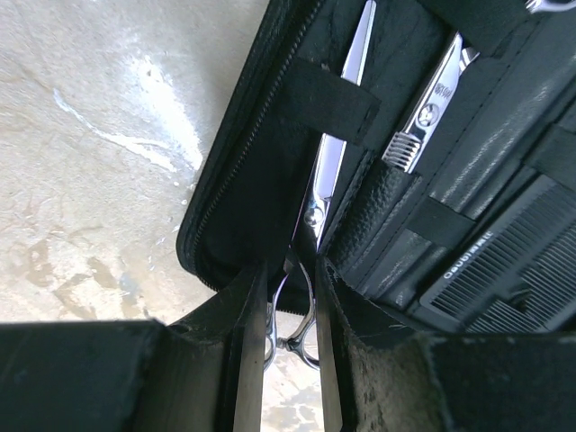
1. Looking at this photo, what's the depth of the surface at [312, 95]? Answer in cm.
12.4 centimeters
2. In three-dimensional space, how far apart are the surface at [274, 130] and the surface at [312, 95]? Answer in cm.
1.8 centimeters
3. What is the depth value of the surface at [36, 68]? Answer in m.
0.118 meters
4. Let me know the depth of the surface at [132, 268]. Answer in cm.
16.3 centimeters
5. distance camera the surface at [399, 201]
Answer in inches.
5.8 inches
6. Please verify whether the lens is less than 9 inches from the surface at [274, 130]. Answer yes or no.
Yes
